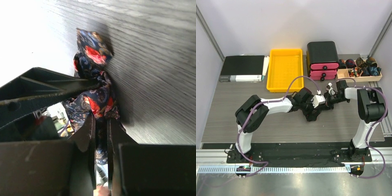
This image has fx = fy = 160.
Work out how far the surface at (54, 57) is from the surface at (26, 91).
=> About 18.4 centimeters, straight-line.
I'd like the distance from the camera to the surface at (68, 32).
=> 18.2 centimeters or so.
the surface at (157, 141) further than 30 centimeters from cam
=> No.
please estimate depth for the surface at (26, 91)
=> About 16.8 centimeters from the camera.
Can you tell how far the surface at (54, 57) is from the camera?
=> I'd say 33.4 centimeters.
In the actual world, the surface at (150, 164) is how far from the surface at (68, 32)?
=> About 18.0 centimeters.
